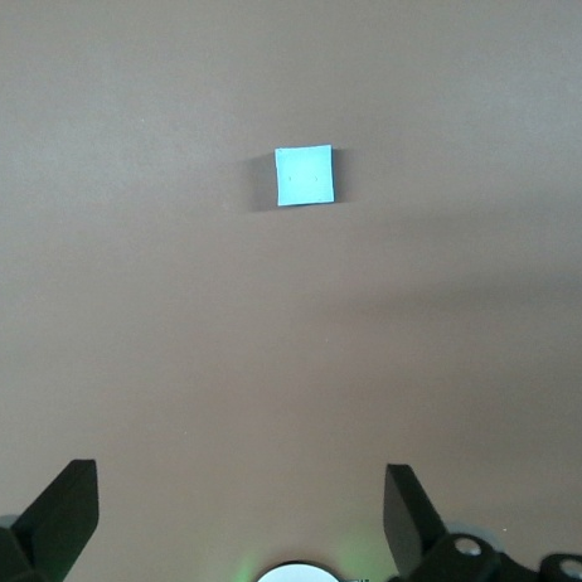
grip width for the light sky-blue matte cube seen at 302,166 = 6 centimetres
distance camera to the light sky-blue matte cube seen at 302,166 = 52 centimetres
